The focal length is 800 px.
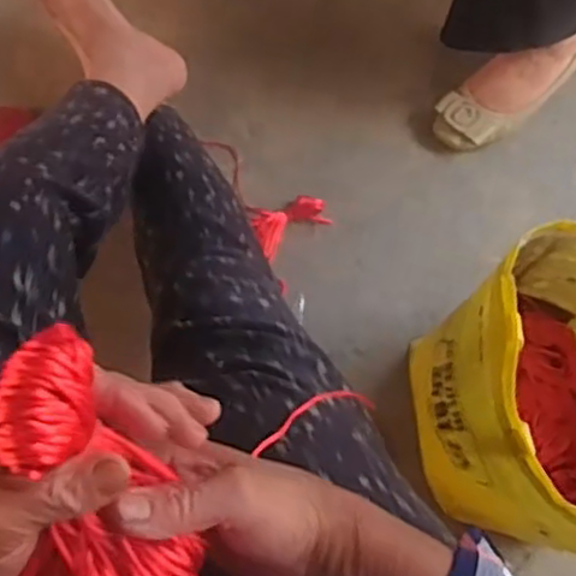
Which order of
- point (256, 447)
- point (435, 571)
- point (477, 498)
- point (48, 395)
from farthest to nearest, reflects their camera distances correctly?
point (477, 498) → point (256, 447) → point (435, 571) → point (48, 395)

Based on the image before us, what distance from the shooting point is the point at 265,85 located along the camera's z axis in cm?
106.3

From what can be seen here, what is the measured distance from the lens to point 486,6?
0.887 metres

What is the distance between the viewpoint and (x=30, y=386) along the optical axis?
332 millimetres

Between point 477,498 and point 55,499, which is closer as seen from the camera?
point 55,499

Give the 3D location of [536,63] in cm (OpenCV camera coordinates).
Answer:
(31.4, -28.4, 101.0)

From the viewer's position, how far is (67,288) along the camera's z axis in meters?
0.589

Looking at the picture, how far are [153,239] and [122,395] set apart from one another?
18.35 inches

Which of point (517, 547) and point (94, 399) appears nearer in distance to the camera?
point (94, 399)

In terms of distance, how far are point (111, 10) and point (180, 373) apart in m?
0.438

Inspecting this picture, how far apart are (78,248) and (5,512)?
0.343 metres

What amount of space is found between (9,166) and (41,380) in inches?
12.75

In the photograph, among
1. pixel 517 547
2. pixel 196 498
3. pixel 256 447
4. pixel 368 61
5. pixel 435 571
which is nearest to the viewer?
pixel 196 498

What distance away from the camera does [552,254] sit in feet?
2.643

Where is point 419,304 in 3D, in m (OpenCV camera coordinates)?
(0.155, 0.019, 0.969)

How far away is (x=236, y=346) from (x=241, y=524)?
0.944 ft

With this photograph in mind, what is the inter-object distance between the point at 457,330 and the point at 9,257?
44.4 centimetres

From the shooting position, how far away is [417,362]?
91.3 centimetres

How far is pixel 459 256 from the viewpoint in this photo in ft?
3.248

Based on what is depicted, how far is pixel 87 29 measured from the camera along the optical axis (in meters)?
0.860

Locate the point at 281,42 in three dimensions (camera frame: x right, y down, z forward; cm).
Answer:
(-0.8, -33.7, 108.2)

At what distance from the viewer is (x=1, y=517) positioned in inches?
13.05

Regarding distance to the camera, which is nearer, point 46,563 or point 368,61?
point 46,563
